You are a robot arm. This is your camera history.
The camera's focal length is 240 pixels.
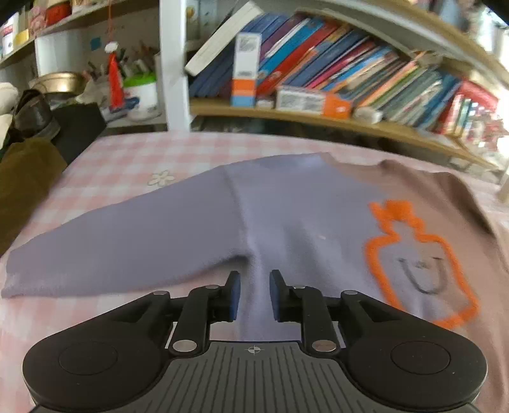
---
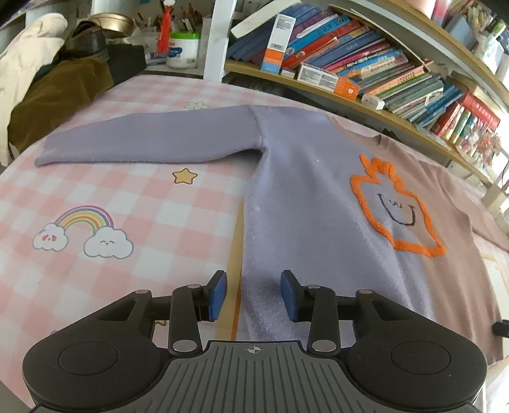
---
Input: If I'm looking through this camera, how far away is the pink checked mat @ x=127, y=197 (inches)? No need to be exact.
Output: 8 inches
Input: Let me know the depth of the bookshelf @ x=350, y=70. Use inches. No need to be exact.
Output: 18 inches
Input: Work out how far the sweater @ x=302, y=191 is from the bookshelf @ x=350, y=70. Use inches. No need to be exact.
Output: 17 inches
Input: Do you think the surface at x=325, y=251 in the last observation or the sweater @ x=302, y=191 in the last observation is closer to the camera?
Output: The surface at x=325, y=251 in the last observation
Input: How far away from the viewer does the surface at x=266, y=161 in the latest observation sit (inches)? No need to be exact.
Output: 10 inches
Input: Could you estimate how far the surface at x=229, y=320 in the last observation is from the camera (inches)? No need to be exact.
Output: 6 inches
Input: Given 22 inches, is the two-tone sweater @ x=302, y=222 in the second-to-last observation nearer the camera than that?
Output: Yes
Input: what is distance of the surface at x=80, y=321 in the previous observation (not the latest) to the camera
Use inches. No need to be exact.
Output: 6 inches
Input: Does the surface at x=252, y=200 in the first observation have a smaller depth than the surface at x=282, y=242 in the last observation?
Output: No
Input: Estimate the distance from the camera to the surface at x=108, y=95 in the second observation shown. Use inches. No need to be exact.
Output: 13 inches
